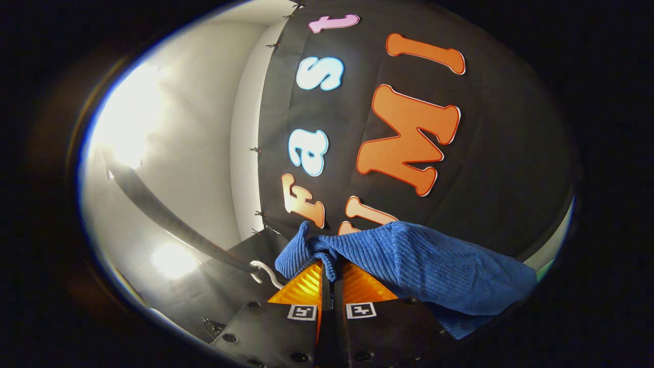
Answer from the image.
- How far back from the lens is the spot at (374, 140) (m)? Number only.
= 0.576
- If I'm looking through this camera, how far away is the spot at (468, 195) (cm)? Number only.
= 45.4
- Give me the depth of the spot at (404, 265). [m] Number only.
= 0.107
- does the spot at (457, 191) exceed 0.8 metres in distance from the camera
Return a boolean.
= False
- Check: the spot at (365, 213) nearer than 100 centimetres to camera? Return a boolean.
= True
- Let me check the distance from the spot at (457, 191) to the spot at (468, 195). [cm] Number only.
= 5.4
